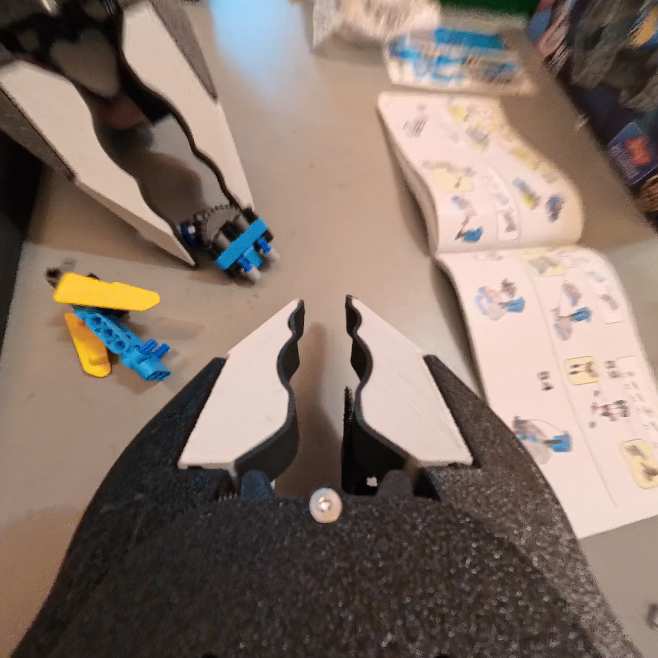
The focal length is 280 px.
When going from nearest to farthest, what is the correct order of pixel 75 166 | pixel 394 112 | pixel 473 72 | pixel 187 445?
1. pixel 187 445
2. pixel 75 166
3. pixel 394 112
4. pixel 473 72

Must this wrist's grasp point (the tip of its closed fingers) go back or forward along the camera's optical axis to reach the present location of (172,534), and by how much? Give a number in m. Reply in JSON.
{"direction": "back", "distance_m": 0.105}

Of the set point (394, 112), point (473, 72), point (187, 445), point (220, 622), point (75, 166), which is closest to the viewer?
point (220, 622)

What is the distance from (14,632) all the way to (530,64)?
0.611m

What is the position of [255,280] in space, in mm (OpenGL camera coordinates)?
(-48, 32, -178)

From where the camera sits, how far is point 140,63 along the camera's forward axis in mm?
127

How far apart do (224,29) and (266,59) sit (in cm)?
5.8

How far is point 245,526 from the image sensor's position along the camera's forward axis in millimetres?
49

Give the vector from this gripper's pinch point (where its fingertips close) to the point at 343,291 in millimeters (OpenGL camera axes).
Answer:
(11, 10, -34)

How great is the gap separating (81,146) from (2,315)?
0.319 feet

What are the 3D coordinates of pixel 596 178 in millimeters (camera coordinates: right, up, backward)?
(259, 146, -267)

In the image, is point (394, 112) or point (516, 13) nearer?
point (394, 112)

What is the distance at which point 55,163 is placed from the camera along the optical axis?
0.127 metres

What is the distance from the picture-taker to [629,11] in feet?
0.827

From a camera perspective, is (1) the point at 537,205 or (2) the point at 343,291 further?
(1) the point at 537,205

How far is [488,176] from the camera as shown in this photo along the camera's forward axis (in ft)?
0.706

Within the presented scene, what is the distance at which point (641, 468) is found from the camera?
0.548 ft

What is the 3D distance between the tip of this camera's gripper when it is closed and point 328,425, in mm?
69

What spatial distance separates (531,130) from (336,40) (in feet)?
0.736

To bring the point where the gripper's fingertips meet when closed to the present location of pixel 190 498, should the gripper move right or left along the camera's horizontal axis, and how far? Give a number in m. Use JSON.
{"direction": "left", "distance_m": 0.027}

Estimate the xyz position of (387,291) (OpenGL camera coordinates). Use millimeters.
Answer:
(40, 26, -191)

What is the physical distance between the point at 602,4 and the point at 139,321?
1.660ft

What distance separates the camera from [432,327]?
18.5 cm

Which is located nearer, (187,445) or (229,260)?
(187,445)

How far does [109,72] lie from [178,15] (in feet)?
0.155

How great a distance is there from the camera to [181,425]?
0.071 metres

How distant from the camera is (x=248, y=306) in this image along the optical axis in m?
0.173
